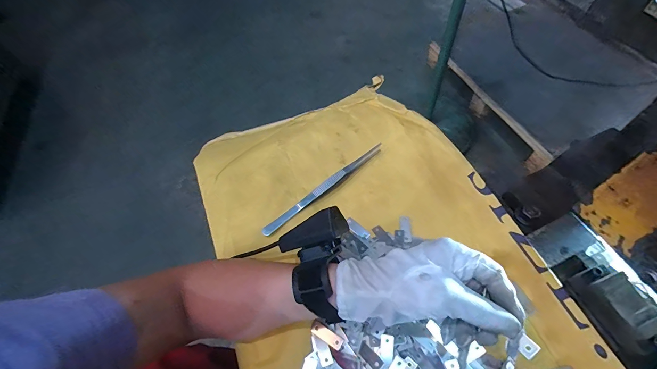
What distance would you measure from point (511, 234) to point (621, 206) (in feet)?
0.560

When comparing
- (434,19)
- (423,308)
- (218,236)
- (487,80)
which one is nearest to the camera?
(423,308)

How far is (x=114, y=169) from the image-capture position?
1231 millimetres

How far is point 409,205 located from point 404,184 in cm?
3.0

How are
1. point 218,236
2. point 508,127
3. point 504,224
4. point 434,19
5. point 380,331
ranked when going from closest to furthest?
1. point 380,331
2. point 504,224
3. point 218,236
4. point 508,127
5. point 434,19

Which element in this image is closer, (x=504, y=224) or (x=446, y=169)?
(x=504, y=224)

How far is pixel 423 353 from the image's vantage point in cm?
30.2

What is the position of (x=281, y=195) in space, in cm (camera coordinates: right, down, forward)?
(-6.1, 1.5, 40.3)

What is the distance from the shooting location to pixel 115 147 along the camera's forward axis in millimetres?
1199

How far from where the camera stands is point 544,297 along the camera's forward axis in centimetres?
32.6

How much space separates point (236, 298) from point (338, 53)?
1734 millimetres

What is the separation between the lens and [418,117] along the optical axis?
1.455 ft

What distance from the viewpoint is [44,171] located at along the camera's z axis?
4.049 ft

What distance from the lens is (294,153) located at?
429 mm

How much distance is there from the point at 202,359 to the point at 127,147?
1.096 metres

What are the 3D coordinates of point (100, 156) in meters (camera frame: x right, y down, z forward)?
(-0.887, -0.109, 1.213)

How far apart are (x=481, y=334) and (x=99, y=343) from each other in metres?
0.289

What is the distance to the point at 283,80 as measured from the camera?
167.5 centimetres

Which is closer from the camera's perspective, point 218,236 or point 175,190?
point 218,236

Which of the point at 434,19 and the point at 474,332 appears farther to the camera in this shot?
the point at 434,19

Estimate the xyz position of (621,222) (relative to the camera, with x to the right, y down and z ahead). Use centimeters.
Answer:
(18.6, 2.4, 19.7)

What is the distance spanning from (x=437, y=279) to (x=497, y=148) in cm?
111.9

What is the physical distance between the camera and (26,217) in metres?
1.175
